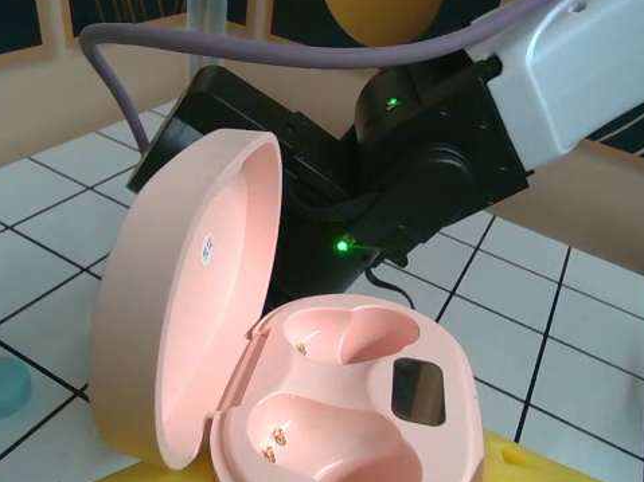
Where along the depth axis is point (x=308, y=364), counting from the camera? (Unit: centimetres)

That's 9.1cm.

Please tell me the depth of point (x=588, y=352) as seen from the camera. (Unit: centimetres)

Around 50.8cm.

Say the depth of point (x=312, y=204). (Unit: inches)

9.9in, roughly.

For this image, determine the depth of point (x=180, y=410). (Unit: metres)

Close to 0.083m.

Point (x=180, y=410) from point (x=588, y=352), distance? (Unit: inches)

Straight line: 20.4in.

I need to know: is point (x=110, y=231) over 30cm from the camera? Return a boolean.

true

